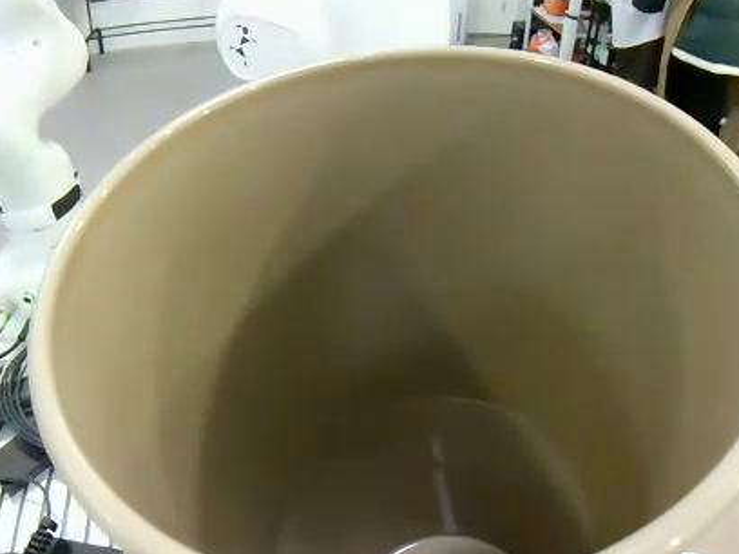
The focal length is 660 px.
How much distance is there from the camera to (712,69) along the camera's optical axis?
157.1 cm

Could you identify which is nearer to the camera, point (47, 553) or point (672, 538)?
point (672, 538)

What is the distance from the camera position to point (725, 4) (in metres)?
1.480

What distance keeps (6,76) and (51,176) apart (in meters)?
0.146

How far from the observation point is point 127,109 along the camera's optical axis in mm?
2974

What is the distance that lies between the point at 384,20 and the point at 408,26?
1.6cm

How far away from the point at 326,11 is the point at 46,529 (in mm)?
537

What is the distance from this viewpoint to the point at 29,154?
686 millimetres

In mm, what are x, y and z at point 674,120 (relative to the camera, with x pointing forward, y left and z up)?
(88, -44, 24)

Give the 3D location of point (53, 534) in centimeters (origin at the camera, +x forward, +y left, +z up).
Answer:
(60.5, 34.0, -26.5)

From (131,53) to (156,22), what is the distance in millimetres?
237

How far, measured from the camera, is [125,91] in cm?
315.7

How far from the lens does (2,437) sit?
69.8 cm

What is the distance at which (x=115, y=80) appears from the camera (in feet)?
10.750

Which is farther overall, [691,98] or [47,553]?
[691,98]

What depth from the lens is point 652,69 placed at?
2.009m

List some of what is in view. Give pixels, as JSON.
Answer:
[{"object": "cup", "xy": [413, 373]}]

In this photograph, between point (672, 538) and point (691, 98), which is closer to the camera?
point (672, 538)
